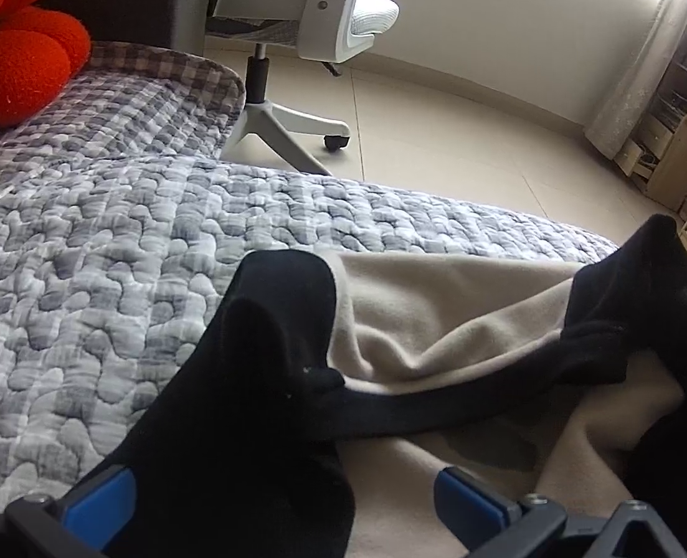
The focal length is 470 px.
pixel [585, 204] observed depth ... 61.7 in
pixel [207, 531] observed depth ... 5.6 in
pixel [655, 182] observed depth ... 74.8 in
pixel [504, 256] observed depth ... 13.4 in
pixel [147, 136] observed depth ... 18.0 in
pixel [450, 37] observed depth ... 75.6 in
